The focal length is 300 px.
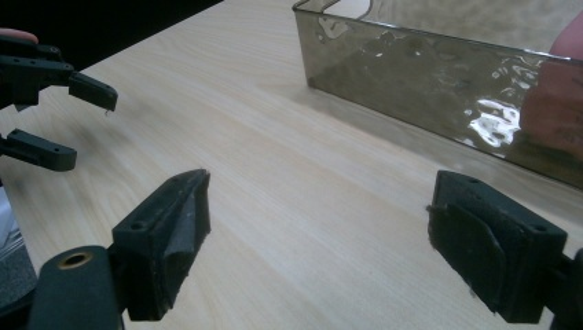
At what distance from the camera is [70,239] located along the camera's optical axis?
0.738ft

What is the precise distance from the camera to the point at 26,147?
213mm

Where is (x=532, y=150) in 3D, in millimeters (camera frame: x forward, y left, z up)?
(182, -149, 9)

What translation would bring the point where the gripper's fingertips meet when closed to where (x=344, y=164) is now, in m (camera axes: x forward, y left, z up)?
(0.115, -0.032, 0.007)

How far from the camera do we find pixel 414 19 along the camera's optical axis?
13.36 inches

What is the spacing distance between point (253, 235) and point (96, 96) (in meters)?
0.210

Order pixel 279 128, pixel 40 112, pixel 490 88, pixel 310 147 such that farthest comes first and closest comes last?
pixel 40 112, pixel 279 128, pixel 310 147, pixel 490 88

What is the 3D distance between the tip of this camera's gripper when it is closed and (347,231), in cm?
8.9

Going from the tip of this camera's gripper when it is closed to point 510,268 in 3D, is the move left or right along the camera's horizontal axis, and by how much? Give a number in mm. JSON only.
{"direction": "right", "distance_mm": 40}

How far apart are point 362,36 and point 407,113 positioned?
2.69 inches

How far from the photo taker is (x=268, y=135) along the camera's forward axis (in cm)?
26.6

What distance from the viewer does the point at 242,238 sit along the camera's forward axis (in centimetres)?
19.9

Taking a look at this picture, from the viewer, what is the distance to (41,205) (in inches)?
10.14

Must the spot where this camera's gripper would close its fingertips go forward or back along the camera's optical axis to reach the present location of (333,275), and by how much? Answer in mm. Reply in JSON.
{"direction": "forward", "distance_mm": 59}

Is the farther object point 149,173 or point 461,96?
point 149,173

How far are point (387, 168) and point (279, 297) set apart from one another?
0.116 metres

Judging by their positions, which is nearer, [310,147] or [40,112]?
[310,147]

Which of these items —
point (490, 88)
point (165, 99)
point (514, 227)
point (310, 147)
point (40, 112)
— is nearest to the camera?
point (514, 227)

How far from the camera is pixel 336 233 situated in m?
0.189

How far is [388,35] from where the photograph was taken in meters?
0.200

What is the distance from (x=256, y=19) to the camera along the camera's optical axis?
1.505 ft

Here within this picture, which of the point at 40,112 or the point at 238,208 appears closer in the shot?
the point at 238,208

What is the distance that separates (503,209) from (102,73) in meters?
0.497

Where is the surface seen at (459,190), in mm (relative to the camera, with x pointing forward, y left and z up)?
(83, -47, -7)

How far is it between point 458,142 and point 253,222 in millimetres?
159

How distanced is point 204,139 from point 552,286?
260 millimetres

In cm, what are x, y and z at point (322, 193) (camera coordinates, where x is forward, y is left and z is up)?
(21.2, -2.2, -2.0)
